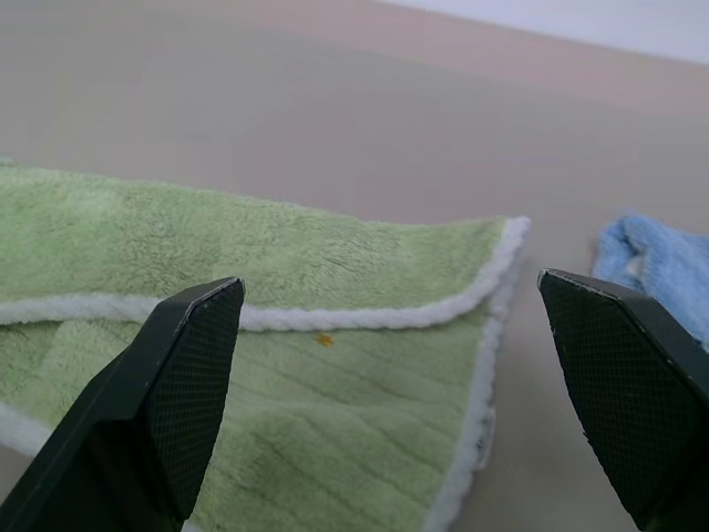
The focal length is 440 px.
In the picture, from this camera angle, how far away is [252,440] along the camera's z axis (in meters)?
0.122

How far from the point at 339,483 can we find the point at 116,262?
0.114 m

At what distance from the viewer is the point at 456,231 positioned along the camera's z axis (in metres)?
0.182

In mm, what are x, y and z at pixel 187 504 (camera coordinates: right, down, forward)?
(-25, 37, 68)

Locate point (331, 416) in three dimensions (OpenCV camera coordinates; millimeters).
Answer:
(-5, 45, 130)

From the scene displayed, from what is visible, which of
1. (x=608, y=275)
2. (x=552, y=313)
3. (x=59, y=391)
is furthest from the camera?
(x=608, y=275)

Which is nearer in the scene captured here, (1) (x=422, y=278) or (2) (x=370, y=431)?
(2) (x=370, y=431)

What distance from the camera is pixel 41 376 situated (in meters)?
0.148

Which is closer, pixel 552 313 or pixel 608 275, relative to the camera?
pixel 552 313

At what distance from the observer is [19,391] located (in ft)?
0.473

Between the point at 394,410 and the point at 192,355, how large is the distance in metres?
0.082

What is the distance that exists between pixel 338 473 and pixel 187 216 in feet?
0.392

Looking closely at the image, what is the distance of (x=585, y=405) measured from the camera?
82 millimetres

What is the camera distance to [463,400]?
0.143 metres

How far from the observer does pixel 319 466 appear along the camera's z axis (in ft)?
0.397

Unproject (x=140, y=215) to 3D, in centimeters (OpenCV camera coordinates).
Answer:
(-8.5, -2.1, 17.8)

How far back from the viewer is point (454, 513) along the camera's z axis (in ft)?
0.388

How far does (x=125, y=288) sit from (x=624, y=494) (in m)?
0.157

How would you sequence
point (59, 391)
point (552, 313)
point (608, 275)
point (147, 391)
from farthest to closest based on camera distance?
1. point (608, 275)
2. point (59, 391)
3. point (552, 313)
4. point (147, 391)

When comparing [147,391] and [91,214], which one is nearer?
[147,391]

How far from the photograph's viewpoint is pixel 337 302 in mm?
166

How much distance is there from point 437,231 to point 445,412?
0.079 m

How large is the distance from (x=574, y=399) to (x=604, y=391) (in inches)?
0.44
